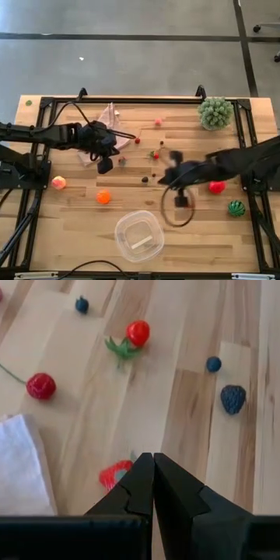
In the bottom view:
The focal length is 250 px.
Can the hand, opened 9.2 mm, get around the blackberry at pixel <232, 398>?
no
